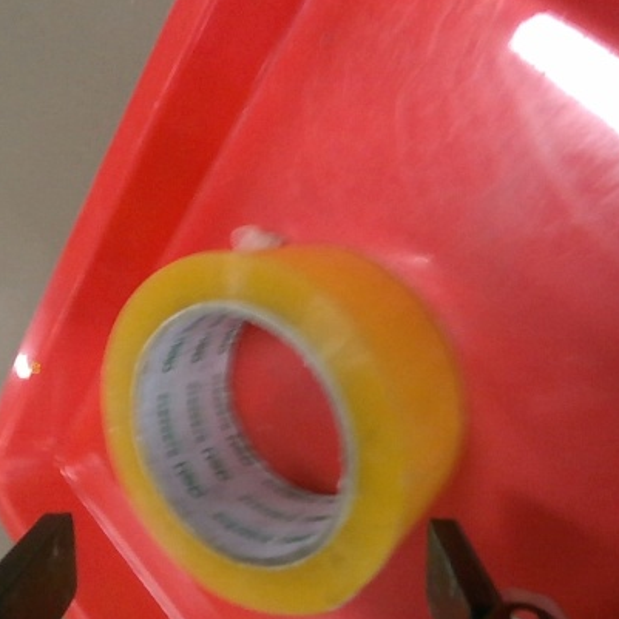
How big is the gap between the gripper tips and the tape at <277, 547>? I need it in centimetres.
approximately 2.6 cm

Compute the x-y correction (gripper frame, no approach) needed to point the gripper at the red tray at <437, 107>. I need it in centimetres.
5.4 cm to the right, 11.9 cm up

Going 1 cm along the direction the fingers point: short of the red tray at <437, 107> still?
yes

